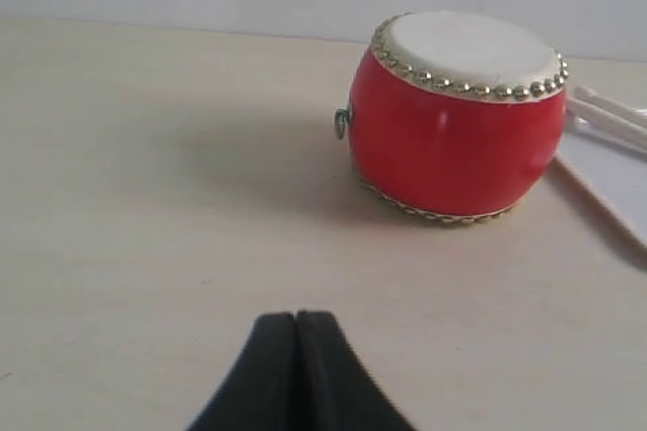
Prompt: Of the two sideways gaps around the drum, is the gap to the left border the larger one?
Response: yes

Prompt: Suppose a robot must pull the drum, not push it, so it ends up further off-centre in the image. Which side of the drum should the gripper hold, left or right?
Response: right

